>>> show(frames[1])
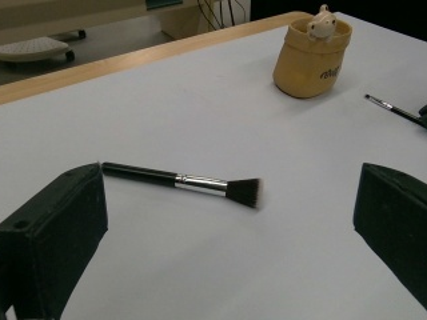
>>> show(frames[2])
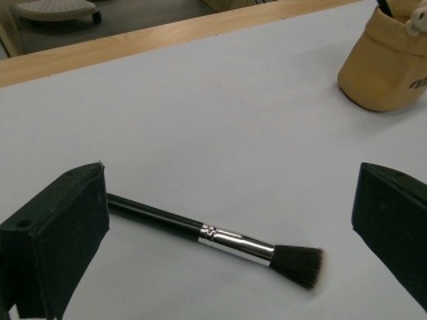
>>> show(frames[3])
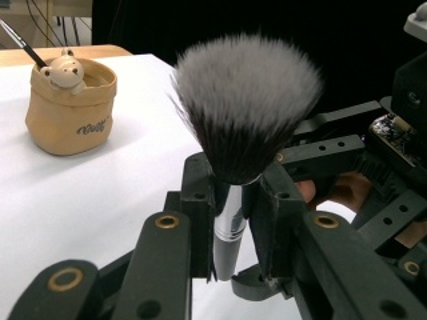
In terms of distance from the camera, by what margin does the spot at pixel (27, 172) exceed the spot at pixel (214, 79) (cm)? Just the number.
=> 19
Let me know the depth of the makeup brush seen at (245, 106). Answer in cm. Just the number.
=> 7
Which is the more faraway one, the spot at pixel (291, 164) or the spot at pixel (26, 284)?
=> spot at pixel (26, 284)
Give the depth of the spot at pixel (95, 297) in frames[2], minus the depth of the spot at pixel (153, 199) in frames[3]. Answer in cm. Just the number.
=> -12
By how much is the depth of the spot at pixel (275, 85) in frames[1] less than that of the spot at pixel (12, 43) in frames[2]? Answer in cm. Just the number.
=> 79
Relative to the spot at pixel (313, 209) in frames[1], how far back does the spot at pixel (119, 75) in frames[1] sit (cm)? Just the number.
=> 16
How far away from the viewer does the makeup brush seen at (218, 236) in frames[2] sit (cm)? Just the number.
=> 18
